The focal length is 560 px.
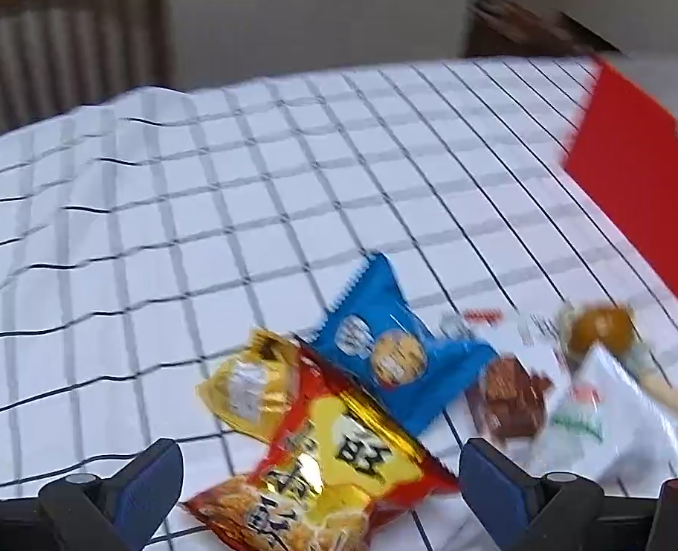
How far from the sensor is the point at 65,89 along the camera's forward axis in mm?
979

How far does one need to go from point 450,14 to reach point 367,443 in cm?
132.9

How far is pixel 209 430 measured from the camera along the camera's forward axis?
0.27 metres

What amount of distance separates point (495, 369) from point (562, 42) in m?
2.54

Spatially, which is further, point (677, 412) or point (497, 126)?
point (497, 126)

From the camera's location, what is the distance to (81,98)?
3.287 ft

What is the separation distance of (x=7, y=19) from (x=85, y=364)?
903 millimetres

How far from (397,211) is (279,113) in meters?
0.15

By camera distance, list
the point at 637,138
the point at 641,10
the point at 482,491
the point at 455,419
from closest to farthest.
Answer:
the point at 482,491
the point at 455,419
the point at 637,138
the point at 641,10

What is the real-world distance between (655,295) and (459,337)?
0.582ft

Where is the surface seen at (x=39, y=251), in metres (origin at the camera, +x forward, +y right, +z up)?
(0.336, -0.200, 0.019)

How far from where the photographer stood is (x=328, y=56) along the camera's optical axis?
1.25 metres

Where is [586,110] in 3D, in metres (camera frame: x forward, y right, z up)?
(0.403, 0.198, 0.135)

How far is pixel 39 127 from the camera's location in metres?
0.43

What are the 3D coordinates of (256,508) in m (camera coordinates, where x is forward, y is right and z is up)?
(0.201, -0.032, -0.090)

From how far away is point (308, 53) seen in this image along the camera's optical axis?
1216mm

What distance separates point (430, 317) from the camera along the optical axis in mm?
330

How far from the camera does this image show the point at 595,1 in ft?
7.00

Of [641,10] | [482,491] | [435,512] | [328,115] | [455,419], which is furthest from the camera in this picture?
[641,10]

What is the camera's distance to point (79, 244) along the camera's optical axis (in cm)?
34.6

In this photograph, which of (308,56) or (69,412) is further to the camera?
(308,56)

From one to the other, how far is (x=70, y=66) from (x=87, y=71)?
36mm

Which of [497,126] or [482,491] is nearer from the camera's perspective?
[482,491]
